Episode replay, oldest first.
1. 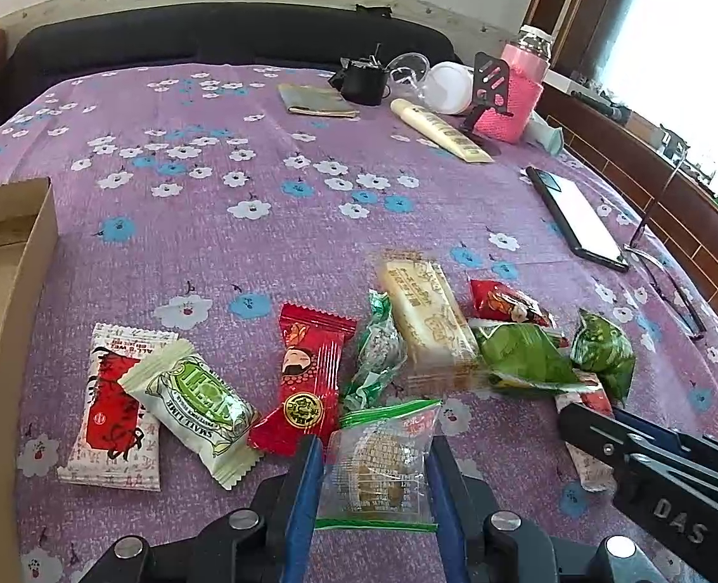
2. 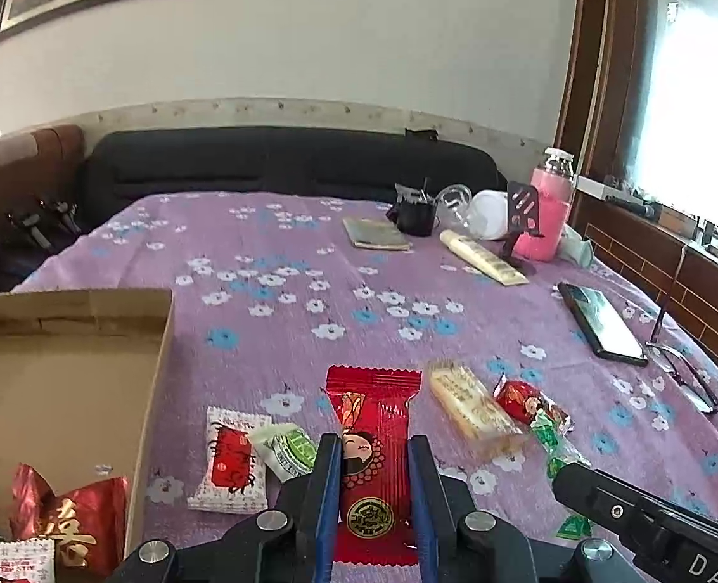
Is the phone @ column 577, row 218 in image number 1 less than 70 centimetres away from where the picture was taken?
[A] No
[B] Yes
[B]
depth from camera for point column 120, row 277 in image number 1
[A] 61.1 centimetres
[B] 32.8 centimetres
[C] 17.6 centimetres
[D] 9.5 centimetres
[C]
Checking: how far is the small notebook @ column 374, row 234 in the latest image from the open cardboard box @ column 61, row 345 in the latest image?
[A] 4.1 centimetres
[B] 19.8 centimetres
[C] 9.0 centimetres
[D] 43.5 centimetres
[D]
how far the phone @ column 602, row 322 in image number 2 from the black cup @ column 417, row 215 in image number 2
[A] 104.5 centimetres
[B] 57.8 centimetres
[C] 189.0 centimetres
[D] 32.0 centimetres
[D]
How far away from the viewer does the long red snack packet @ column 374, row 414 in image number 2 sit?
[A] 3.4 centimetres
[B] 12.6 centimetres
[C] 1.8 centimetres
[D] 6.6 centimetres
[B]
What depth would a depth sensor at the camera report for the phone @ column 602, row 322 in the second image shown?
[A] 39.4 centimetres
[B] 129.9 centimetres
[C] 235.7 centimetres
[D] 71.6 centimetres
[A]
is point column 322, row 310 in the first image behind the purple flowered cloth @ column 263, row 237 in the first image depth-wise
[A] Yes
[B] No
[B]
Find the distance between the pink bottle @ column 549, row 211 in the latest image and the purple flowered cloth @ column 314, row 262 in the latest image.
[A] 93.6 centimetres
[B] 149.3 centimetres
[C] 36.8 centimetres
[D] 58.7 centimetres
[C]
